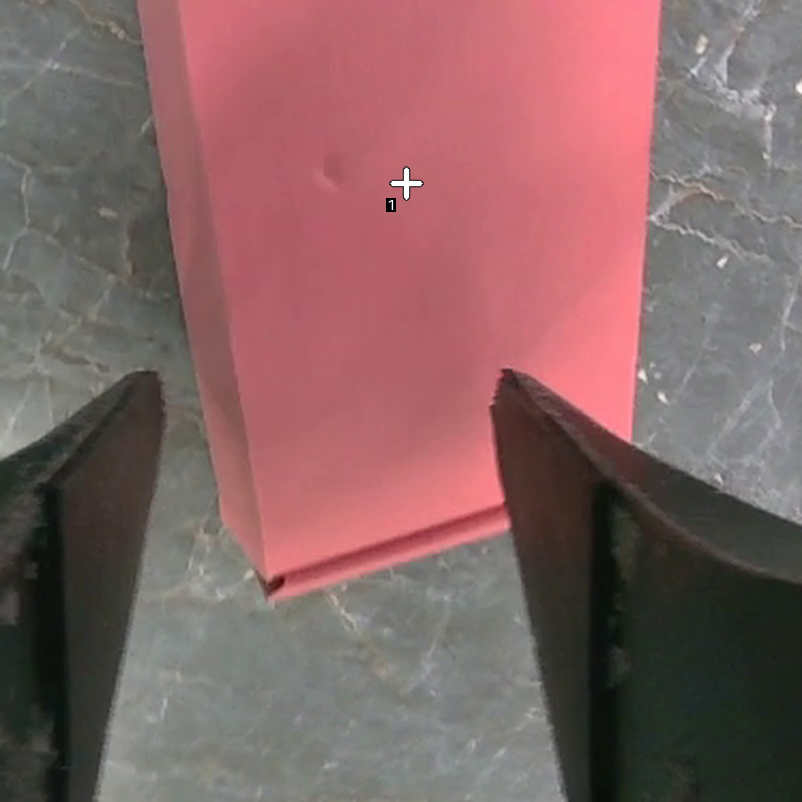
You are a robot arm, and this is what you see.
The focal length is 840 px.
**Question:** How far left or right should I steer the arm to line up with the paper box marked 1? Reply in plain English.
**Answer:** Taken left-right from the claw, the paper box marked 1 is located 1.4 cm to the right.

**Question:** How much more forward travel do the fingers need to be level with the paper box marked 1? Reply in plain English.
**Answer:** Looking down the gripper's axis, the fingertips are behind the paper box marked 1 by 1.7 cm.

